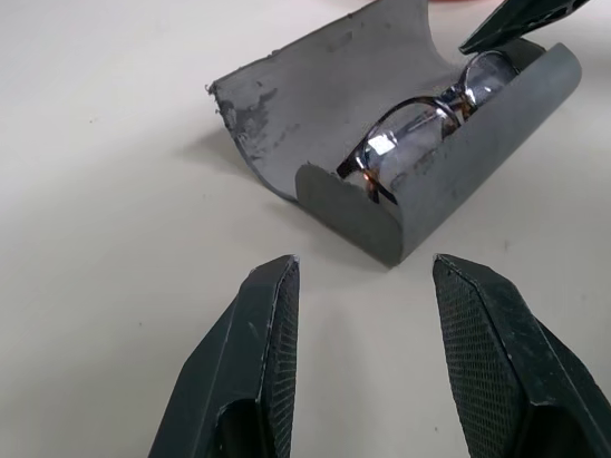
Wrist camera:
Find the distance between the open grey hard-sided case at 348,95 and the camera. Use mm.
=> Looks like 230 millimetres.
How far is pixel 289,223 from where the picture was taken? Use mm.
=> Approximately 189 millimetres.
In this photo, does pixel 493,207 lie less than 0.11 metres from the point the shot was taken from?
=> No.
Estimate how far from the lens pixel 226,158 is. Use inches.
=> Around 9 inches.
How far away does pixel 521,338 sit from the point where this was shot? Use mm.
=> Pixel 521,338 sits about 67 millimetres away.
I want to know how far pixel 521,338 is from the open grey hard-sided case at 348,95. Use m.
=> Just about 0.19 metres.
